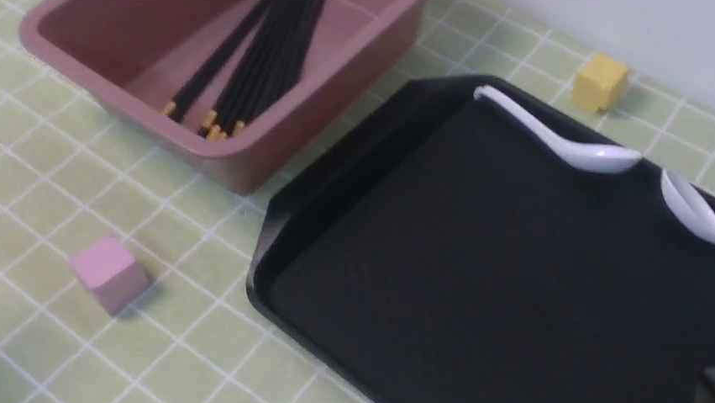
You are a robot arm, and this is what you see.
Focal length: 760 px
- Can you tell how far the spot at (121, 107) is from the camera, in inches? Tell me briefly.
- Its depth is about 22.4 in.
- Can you tell how far the spot at (544, 294) is from the camera, in inches? Tell me briefly.
- Its depth is about 20.8 in.
- Can you tell how far the spot at (338, 62) is from the camera, in inches? Tell me briefly.
- Its depth is about 22.6 in.
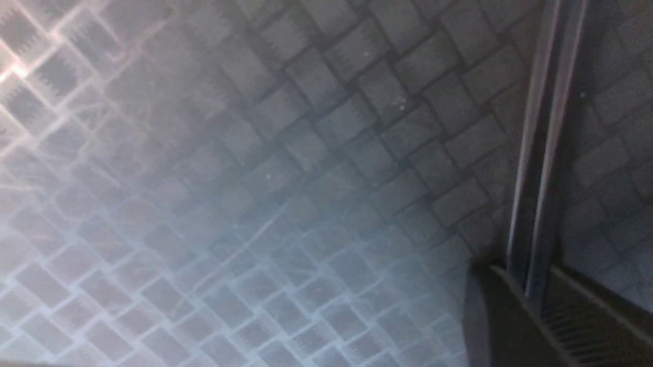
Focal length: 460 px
- Can you tell how far the spot at (136, 347) is from the camera, in inches? Tell me briefly.
- Its depth is about 4.6 in.
- Can you tell how far the spot at (533, 249) is from the camera, in inches? Tell me briefly.
- Its depth is about 4.4 in.
- Can you tell how far the spot at (370, 287) is from the camera, in inches? Tell me briefly.
- Its depth is about 4.5 in.
